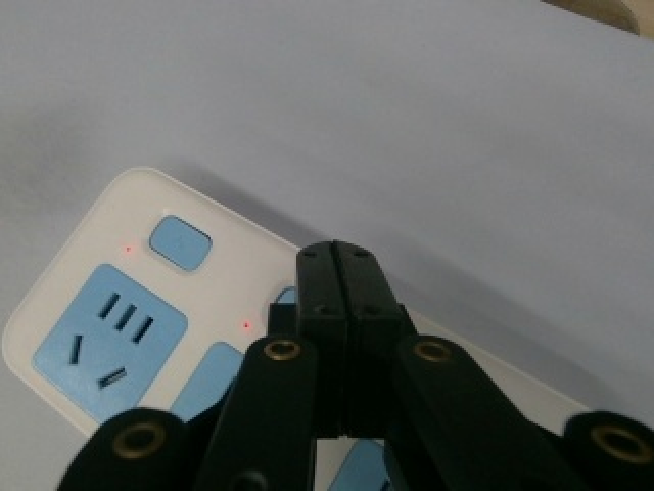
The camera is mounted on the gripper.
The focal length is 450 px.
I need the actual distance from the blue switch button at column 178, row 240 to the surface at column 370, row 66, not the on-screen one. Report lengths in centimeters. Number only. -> 9.9
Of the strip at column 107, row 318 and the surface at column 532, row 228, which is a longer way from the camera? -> surface at column 532, row 228
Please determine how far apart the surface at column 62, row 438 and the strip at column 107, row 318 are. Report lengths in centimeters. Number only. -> 5.2
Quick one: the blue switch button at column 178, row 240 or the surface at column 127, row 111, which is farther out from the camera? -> surface at column 127, row 111
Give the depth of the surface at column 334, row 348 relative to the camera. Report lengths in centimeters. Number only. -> 7.6
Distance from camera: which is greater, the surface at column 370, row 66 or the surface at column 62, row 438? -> surface at column 370, row 66
